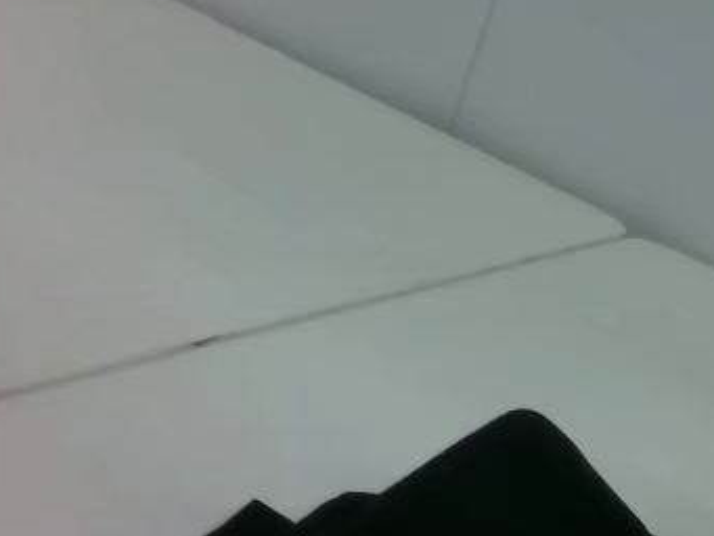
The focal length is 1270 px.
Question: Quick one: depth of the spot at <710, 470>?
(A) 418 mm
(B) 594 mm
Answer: (B) 594 mm

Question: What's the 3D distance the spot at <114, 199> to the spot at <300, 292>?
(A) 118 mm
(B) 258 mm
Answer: (A) 118 mm

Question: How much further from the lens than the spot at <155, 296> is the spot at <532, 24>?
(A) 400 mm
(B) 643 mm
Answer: (A) 400 mm

